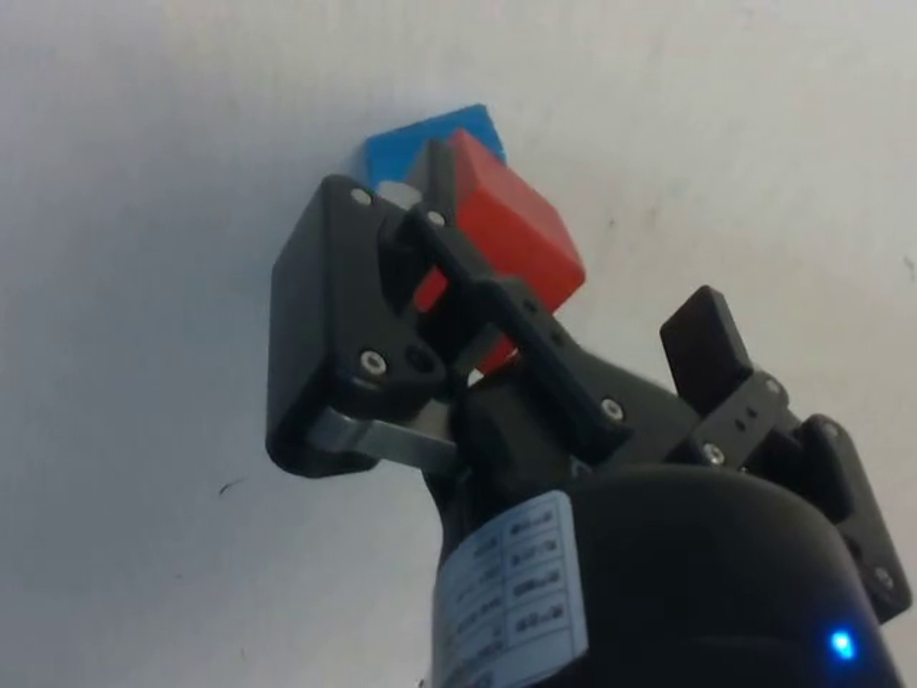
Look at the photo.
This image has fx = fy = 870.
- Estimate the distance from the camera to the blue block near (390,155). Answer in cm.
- ~32.2 centimetres.
